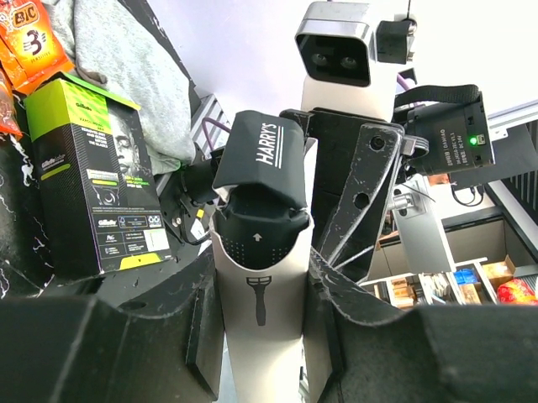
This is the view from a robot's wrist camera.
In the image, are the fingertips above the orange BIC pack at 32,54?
No.

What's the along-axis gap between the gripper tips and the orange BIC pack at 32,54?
Approximately 21.9 cm.

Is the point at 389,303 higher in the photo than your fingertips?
No.

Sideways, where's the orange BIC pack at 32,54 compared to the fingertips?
Left: 22.1 cm.

